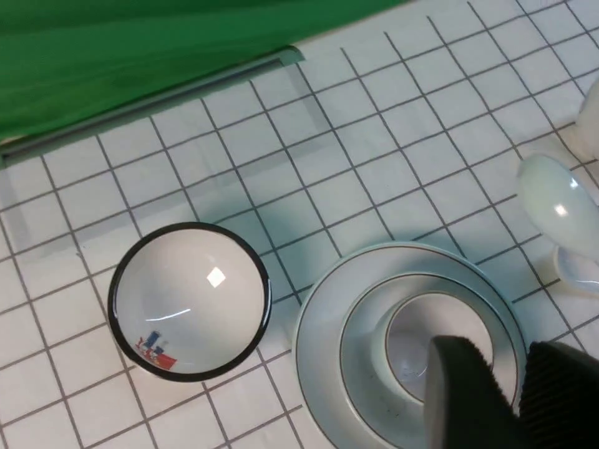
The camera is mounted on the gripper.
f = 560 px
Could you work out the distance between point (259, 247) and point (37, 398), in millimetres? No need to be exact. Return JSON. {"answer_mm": 196}
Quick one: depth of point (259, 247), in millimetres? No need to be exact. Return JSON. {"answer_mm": 456}
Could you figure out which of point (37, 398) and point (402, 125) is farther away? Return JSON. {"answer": "point (402, 125)"}
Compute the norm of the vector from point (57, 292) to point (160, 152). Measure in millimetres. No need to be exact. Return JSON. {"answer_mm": 140}
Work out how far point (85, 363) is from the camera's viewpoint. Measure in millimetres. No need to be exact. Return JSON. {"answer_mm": 417}
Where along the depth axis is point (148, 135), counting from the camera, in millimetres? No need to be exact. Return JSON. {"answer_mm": 482}
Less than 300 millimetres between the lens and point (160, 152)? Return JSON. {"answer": false}
